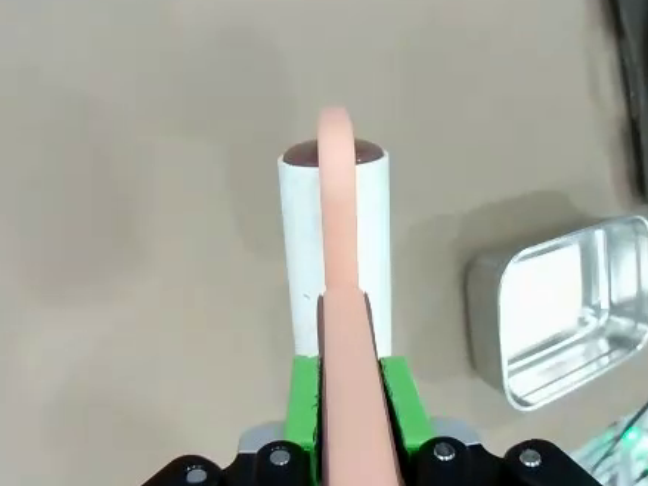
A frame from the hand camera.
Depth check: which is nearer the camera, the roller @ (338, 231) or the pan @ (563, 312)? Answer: roller
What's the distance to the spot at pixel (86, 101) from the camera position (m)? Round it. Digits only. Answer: 0.30
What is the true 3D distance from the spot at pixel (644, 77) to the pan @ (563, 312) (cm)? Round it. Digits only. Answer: 26
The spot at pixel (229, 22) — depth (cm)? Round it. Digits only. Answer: 32
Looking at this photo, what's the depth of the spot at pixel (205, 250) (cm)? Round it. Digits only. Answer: 34
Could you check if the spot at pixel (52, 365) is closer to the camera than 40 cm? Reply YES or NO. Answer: YES
